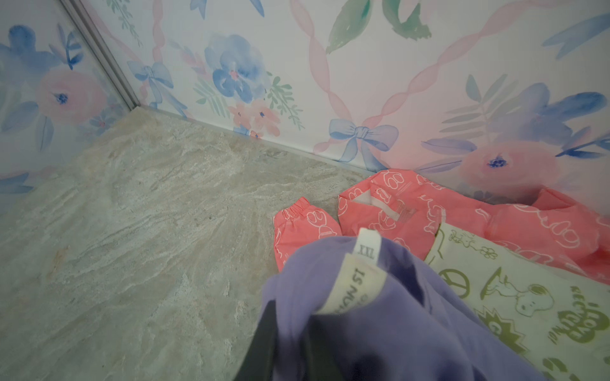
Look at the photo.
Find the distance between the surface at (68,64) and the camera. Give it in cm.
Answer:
roughly 52 cm
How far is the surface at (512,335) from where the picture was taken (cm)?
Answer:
roughly 21 cm
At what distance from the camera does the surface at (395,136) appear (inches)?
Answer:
roughly 17 in
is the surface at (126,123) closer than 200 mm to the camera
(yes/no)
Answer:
no
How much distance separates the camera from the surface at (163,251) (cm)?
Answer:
roughly 39 cm
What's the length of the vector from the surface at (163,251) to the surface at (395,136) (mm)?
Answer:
roughly 497 mm
